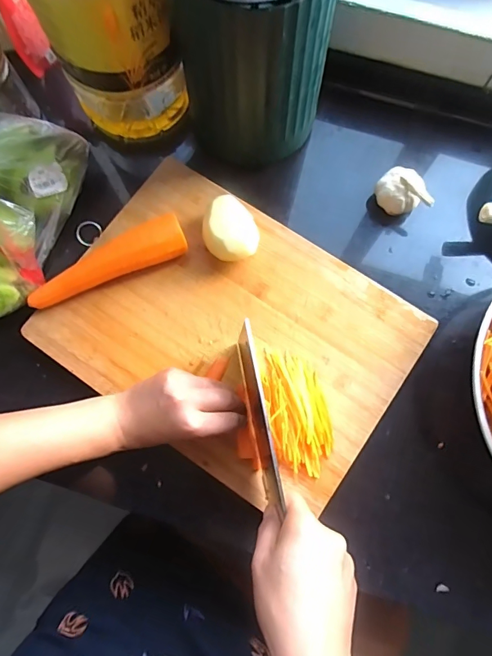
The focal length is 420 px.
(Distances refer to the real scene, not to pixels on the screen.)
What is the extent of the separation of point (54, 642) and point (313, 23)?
65.4 cm

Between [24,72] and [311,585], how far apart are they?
0.64 metres

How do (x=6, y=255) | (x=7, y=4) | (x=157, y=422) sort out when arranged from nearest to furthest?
1. (x=157, y=422)
2. (x=6, y=255)
3. (x=7, y=4)

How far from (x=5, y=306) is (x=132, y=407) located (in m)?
0.19

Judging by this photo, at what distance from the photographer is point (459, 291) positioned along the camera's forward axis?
49.1 centimetres

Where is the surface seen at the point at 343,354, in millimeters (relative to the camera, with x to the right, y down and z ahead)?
(106, 29, 459)

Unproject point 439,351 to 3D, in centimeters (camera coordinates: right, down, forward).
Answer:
(22.0, 2.7, 47.8)

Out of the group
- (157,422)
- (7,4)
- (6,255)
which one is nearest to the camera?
(157,422)

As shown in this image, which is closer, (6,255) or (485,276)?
(6,255)

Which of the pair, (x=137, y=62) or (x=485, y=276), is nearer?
(x=137, y=62)

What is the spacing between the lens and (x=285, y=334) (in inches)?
18.16

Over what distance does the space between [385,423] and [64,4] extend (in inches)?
20.43

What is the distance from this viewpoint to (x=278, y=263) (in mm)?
482

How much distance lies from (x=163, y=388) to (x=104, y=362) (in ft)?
0.38

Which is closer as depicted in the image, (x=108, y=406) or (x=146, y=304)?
(x=108, y=406)

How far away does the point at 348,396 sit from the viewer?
44.3 cm

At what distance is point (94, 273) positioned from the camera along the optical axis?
44.9 centimetres

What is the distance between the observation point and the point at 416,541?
1.422 ft

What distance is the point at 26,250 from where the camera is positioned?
430 millimetres

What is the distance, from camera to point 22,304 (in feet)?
1.51

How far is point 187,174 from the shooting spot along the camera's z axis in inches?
19.87

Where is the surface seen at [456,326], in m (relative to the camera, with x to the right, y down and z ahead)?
(0.241, -0.002, 0.482)

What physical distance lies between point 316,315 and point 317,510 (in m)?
0.20
